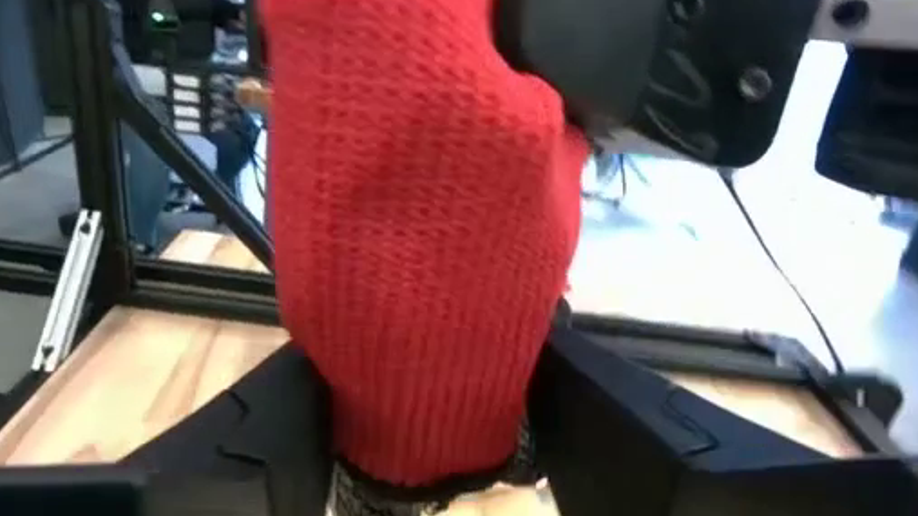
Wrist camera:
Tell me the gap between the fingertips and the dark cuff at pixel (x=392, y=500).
0.030 m
